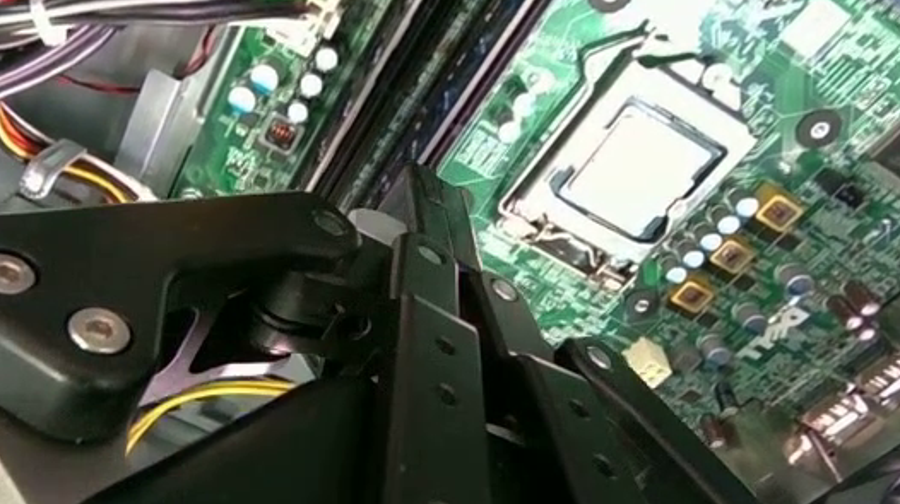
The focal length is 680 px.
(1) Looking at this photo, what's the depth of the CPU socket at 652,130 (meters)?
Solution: About 0.192 m.
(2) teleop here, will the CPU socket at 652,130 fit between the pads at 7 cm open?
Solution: Yes
